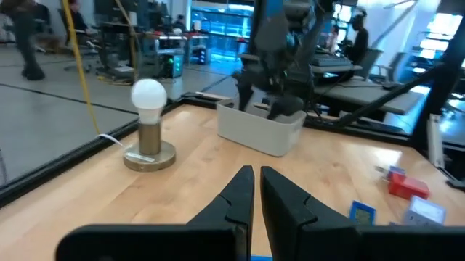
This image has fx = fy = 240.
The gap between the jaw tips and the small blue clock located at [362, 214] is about 33.1 centimeters.
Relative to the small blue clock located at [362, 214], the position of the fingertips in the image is higher.
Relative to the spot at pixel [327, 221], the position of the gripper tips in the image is higher.
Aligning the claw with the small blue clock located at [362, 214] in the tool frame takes 18.6 centimeters to the right and 18.7 centimeters down.
